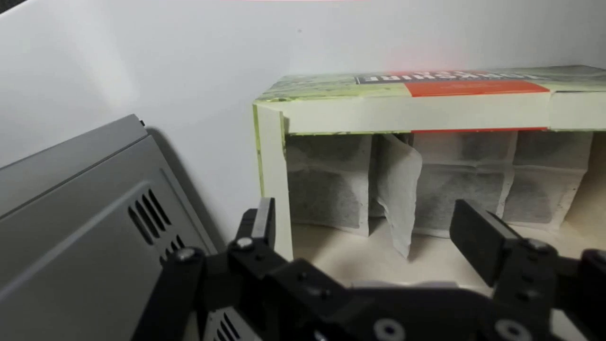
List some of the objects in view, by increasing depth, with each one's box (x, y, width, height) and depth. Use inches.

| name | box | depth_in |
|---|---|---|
| white tea bag | [377, 135, 45, 122] | 8.9 |
| white tea bag | [412, 132, 104, 34] | 9.8 |
| white tea bag | [503, 131, 90, 98] | 10.0 |
| white tea bag | [413, 165, 99, 72] | 10.5 |
| white tea bag | [286, 135, 86, 101] | 10.8 |

